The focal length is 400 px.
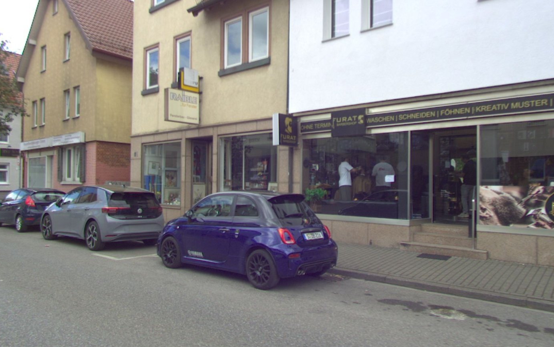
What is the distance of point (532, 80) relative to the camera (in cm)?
742

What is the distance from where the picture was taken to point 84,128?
735 inches

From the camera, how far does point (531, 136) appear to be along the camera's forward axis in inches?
453

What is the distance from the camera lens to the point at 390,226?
29.9 ft

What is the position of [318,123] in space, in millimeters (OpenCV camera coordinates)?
(1064, -1237, 10270)

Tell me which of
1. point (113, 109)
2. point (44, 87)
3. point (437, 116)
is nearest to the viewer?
point (437, 116)

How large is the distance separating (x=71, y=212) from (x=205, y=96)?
5562 mm

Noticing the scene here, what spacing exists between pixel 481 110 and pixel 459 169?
4097mm

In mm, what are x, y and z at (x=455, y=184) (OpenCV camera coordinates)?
(5063, 307, 11530)

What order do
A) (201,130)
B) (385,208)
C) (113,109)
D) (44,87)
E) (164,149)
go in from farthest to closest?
(44,87), (113,109), (164,149), (201,130), (385,208)

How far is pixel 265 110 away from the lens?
38.1 ft

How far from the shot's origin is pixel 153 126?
597 inches

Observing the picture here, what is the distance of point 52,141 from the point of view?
814 inches

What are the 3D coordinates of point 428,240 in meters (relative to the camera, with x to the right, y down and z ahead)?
(3.29, 1.42, 8.78)

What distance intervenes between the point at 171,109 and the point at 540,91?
952 centimetres

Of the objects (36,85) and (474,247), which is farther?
(36,85)

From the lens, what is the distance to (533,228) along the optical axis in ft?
24.3

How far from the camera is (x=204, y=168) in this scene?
614 inches

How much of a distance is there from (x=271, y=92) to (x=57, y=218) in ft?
22.3

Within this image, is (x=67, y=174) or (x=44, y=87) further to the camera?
(x=44, y=87)

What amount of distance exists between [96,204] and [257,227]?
5.20m

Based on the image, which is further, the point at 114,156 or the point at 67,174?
the point at 67,174

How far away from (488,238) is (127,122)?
16.6m
